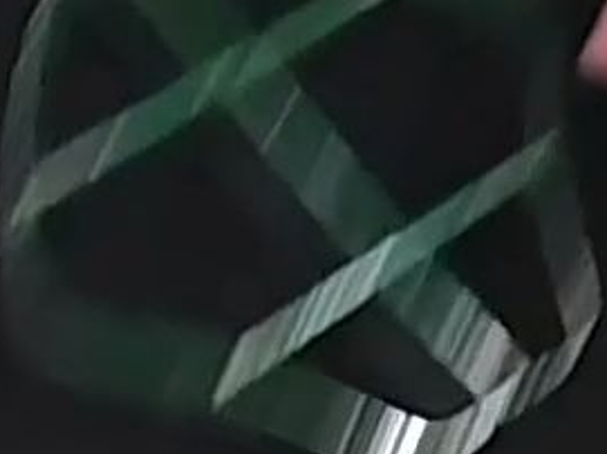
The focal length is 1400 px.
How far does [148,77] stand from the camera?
512 millimetres

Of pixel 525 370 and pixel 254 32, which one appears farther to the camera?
pixel 254 32

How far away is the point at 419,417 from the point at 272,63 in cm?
14.0

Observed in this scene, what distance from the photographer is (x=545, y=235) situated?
0.468 m

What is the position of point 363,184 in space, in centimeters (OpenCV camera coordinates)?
(2.1, -1.5, 48.2)

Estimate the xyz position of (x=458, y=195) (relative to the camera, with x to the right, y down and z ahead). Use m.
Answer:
(0.052, -0.011, 0.468)

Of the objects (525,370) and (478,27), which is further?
(478,27)

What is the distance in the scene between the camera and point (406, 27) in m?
0.509

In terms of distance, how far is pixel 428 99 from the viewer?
0.502 metres

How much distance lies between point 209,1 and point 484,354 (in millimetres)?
165

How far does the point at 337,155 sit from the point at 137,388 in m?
0.105

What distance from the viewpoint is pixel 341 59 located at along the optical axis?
0.497 meters

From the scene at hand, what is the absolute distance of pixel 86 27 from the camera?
506mm

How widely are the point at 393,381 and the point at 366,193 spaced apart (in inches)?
2.76

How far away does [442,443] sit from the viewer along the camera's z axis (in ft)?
1.460

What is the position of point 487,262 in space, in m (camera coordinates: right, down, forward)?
(0.061, 0.012, 0.461)

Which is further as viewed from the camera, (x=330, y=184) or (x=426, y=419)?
(x=330, y=184)

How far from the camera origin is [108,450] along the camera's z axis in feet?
1.496

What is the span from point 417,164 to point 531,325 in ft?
0.245

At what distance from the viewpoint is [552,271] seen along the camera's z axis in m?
0.462
